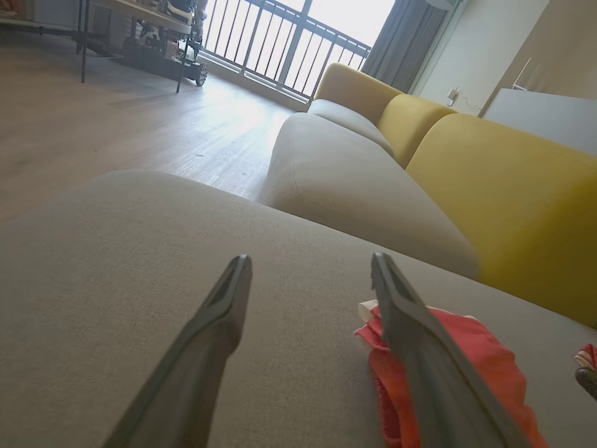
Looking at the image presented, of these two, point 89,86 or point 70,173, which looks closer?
point 70,173

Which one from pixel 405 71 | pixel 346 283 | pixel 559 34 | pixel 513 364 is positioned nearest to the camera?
pixel 513 364

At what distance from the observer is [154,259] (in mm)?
291

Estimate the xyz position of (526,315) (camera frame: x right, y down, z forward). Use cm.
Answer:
(36.7, 14.7, 47.5)

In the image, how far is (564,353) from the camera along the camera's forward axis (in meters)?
0.41

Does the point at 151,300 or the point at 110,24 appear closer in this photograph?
the point at 151,300

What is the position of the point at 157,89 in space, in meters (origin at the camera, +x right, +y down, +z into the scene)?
(-0.883, -0.841, 1.899)

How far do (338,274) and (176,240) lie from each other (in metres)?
0.19

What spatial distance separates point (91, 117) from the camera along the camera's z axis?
1.26 metres

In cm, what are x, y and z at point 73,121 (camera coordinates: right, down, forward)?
(-87.5, -40.1, 117.6)

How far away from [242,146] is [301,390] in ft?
5.12

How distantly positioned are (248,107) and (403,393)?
2484mm

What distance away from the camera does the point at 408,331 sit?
0.07m

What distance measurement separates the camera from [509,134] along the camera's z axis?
3.133 ft

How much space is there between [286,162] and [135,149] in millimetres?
705

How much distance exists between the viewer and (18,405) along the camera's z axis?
166 millimetres

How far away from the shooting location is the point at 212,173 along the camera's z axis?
4.120 ft

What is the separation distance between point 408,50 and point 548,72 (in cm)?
163.6

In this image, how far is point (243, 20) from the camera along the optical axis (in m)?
2.85

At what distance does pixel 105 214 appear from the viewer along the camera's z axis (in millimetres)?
331

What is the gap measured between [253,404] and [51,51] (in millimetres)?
2344

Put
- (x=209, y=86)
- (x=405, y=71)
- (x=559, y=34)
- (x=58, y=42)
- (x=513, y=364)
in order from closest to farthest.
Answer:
(x=513, y=364)
(x=559, y=34)
(x=58, y=42)
(x=209, y=86)
(x=405, y=71)
